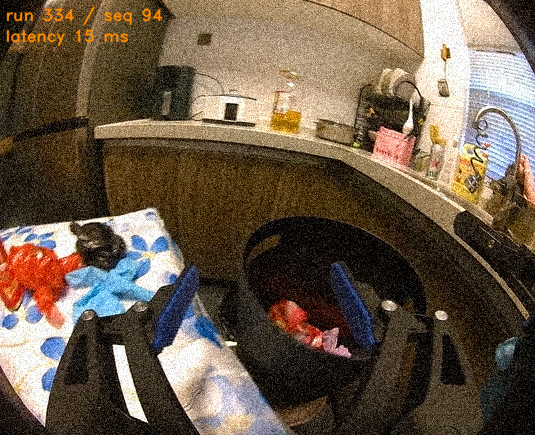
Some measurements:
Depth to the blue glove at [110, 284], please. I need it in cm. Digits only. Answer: 18.0
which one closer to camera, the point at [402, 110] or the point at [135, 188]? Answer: point at [135, 188]
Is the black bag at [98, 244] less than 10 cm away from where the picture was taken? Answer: no
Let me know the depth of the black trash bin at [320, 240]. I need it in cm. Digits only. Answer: 30.9
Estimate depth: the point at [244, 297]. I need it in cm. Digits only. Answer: 16.1
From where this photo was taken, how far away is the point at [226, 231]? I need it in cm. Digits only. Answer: 81.9
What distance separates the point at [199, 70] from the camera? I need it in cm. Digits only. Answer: 95.3
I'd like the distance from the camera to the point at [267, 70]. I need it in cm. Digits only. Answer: 100.1
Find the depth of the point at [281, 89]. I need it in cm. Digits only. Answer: 89.4
